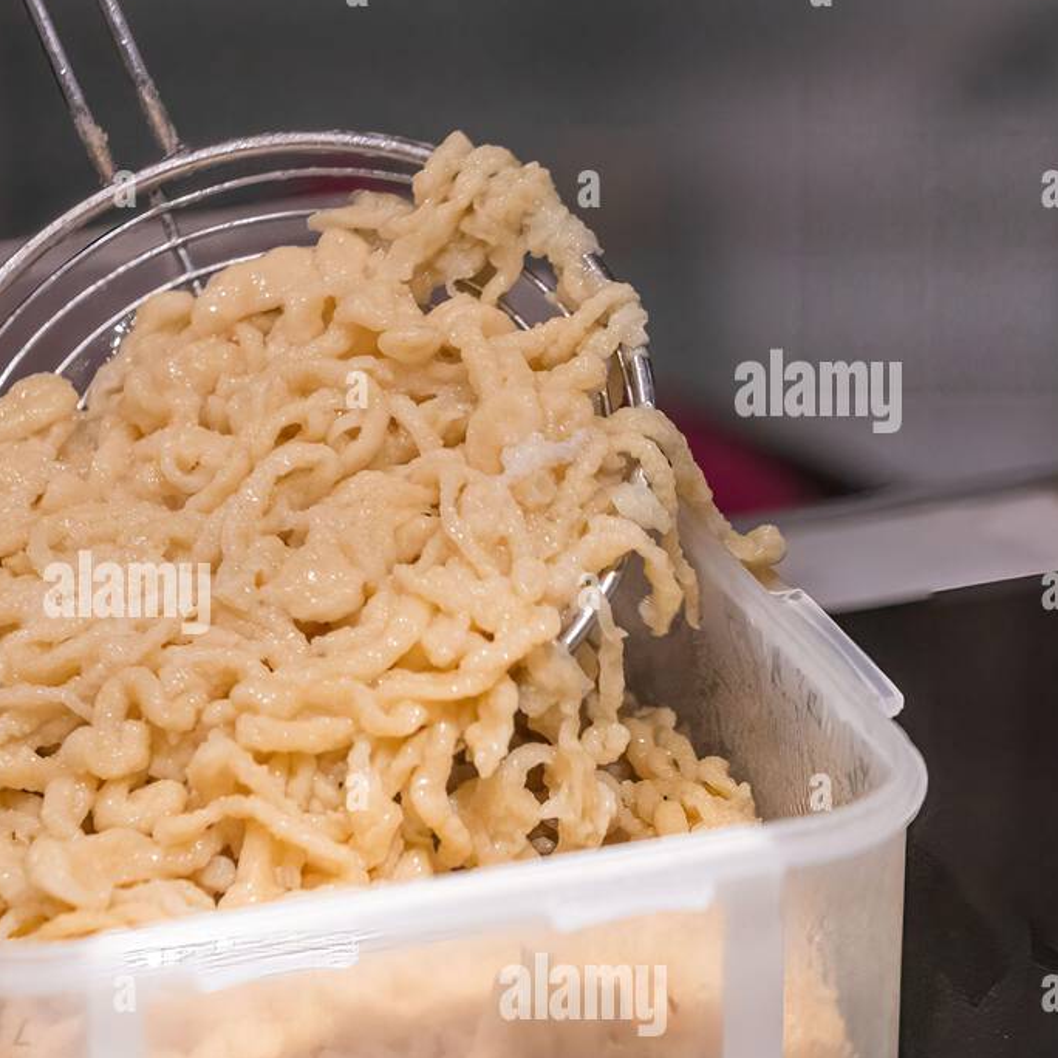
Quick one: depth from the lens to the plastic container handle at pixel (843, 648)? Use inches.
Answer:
30.6 inches
